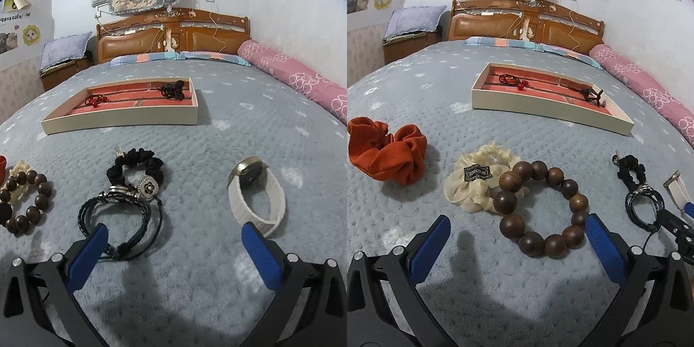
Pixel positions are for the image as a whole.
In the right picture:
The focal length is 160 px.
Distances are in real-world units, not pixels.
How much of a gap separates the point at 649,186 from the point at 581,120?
0.555 feet

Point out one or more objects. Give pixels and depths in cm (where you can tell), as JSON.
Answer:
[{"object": "orange scrunchie", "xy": [386, 152], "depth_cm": 11.0}, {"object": "wooden bead bracelet", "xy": [540, 210]}, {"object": "cream scrunchie", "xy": [477, 184], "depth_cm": 13.9}, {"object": "jewelry tray", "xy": [549, 106], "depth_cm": 25.8}]

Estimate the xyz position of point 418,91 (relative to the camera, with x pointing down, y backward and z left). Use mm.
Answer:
(-181, -283, 226)

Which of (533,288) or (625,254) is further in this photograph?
(533,288)

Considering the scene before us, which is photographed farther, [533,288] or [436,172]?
[436,172]

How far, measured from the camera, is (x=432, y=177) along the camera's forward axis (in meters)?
0.154

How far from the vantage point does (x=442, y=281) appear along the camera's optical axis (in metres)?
0.093

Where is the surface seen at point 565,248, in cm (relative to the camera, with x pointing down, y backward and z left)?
(6.0, -11.9, -3.6)

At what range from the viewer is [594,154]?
0.229 meters

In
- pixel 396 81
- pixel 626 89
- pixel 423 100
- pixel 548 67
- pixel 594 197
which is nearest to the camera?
pixel 594 197

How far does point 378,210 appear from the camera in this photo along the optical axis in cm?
11.2

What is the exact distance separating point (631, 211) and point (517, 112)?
0.752 ft

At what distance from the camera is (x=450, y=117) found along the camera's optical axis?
0.229 m

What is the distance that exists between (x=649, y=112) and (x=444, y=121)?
0.834 meters

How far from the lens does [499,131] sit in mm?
224

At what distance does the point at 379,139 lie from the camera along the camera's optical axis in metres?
0.121

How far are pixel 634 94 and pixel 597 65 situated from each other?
660mm

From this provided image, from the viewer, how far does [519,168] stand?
5.79 inches
